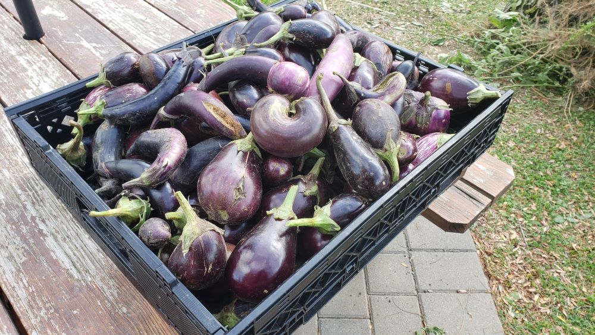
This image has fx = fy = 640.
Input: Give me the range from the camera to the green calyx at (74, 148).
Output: Estimated at 0.991 metres.
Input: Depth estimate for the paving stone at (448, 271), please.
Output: Somewhere near 1.559 metres.
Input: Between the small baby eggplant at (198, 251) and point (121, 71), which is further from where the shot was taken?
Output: It's point (121, 71).
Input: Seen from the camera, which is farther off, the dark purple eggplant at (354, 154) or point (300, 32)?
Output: The more distant is point (300, 32).
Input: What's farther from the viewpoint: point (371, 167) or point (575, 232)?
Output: Probably point (575, 232).
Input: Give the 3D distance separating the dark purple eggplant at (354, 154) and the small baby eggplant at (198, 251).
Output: roughly 0.264 metres
